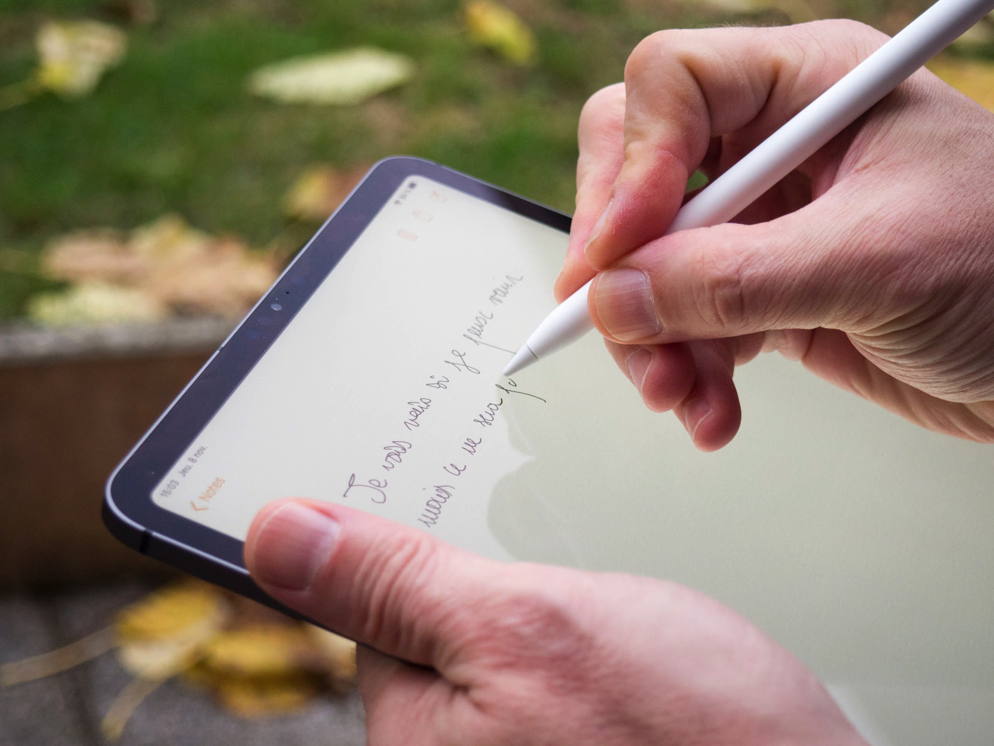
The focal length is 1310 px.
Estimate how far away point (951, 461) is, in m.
0.33
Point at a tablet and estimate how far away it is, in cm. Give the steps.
Pixel: (359, 376)
Opposite edges: (152, 555), (562, 213)
Span in the image = √((562 - 152)² + (555 - 213)²) = 534 px
True span ≈ 12.3 cm
Depth = focal length · true span / span in the image = 1310 · 12.3 / 534 = 30.2 cm
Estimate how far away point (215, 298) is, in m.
0.43
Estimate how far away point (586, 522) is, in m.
0.29
